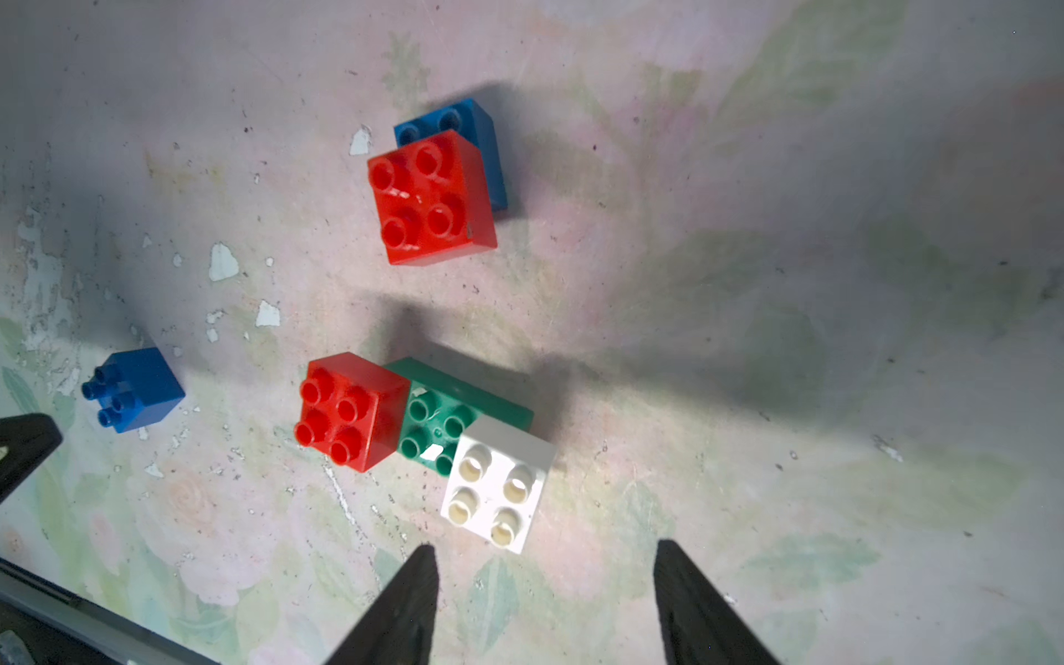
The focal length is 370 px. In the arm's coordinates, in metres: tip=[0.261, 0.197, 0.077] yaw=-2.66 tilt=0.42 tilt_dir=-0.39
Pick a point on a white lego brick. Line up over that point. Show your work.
White lego brick: at (504, 460)
Spot straight below the gripper: (580, 447)
Gap right in the picture ≈ -0.018 m
Gap up in the picture ≈ 0.008 m (as if seen from straight overhead; perspective puts the point's pixel below the landing spot)
Picture right, in the arm's axes = (cos(yaw), sin(yaw)) = (cos(-2.66), sin(-2.66)) = (-0.886, -0.463)
Picture up, in the arm's axes = (-sin(yaw), cos(yaw)) = (0.463, -0.886)
Move = gap right × picture right + gap up × picture up = -0.018 × (-0.886, -0.463) + 0.008 × (0.463, -0.886) = (0.020, 0.001) m
New position = tip + move = (0.261, 0.197) + (0.020, 0.001) = (0.281, 0.198) m
Distance to move = √(0.020² + 0.001²) = 0.02002 m
Lined up before the move (within 0.02 m)? 0.02002 ≥ 0.02, so no
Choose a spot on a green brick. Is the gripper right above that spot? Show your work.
Green brick: at (445, 403)
Spot straight below the gripper: (580, 447)
Gap right in the picture ≈ -0.051 m
Gap up in the picture ≈ 0.019 m
Picture right, in the arm's axes = (cos(yaw), sin(yaw)) = (cos(-2.66), sin(-2.66)) = (-0.886, -0.463)
Picture up, in the arm's axes = (-sin(yaw), cos(yaw)) = (0.463, -0.886)
Move = gap right × picture right + gap up × picture up = -0.051 × (-0.886, -0.463) + 0.019 × (0.463, -0.886) = (0.054, 0.007) m
New position = tip + move = (0.261, 0.197) + (0.054, 0.007) = (0.315, 0.204) m
Distance to move = √(0.054² + 0.007²) = 0.054 m
Lined up (within 0.02 m)? 0.054 ≥ 0.02, so no
